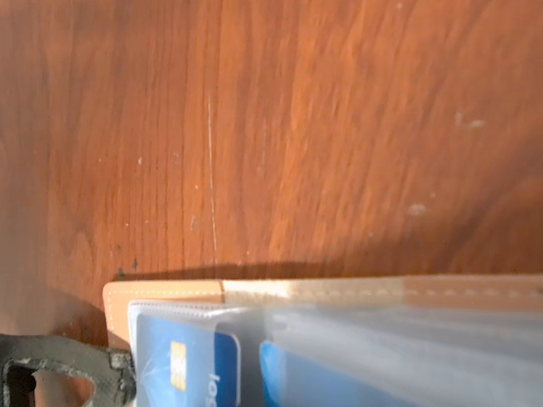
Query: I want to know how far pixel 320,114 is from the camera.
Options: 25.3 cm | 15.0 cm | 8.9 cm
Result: 8.9 cm
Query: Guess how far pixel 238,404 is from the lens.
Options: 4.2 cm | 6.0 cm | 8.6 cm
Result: 8.6 cm
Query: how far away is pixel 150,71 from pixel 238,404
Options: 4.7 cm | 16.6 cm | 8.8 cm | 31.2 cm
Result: 8.8 cm
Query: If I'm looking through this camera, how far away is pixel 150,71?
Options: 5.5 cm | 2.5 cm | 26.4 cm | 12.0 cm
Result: 12.0 cm
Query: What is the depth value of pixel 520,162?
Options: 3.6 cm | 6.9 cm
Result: 6.9 cm
